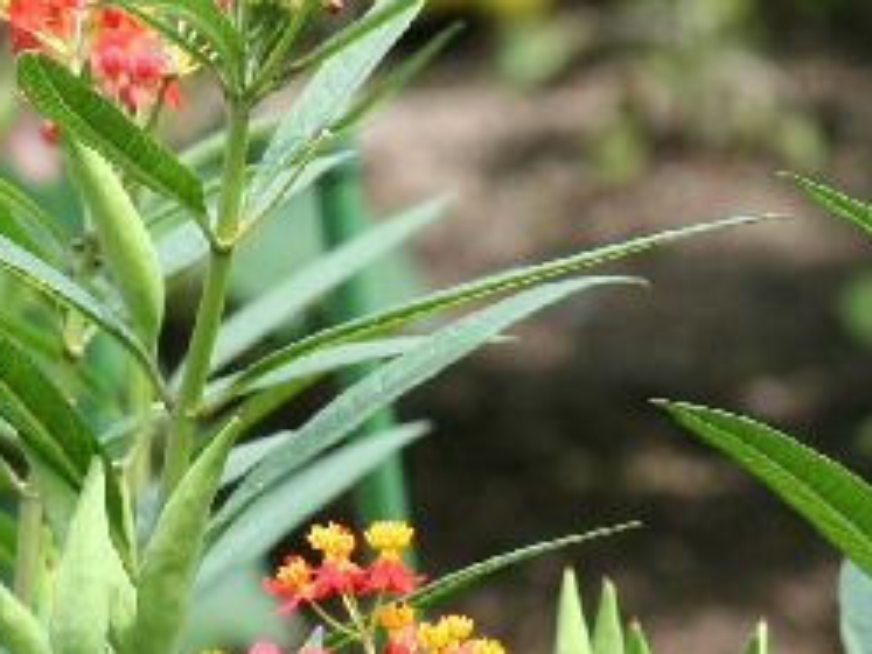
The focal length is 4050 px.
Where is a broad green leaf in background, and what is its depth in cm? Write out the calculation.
Position in the image: (390, 389)
Endpoints: (215, 519), (621, 281)
Size in pixels = √((621 − 215)² + (519 − 281)²) = 471 px
Actual size ≈ 10.8 cm
Distance from the camera = focal length × actual size ÷ size in pixels = 4050 × 10.8 ÷ 471 = 92.9 cm
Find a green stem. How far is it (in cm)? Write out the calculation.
Position in the image: (208, 302)
Endpoints: (162, 501), (246, 106)
Size in pixels = √((246 − 162)² + (501 − 106)²) = 404 px
Actual size ≈ 9.0 cm
Distance from the camera = focal length × actual size ÷ size in pixels = 4050 × 9.0 ÷ 404 = 90.2 cm
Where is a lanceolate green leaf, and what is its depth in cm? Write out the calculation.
Position in the image: (478, 292)
Endpoints: (232, 382), (758, 215)
Size in pixels = √((758 − 232)² + (382 − 215)²) = 552 px
Actual size ≈ 11.9 cm
Distance from the camera = focal length × actual size ÷ size in pixels = 4050 × 11.9 ÷ 552 = 87.3 cm
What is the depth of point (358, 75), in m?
0.94
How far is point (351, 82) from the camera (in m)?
0.94
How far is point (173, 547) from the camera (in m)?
0.87
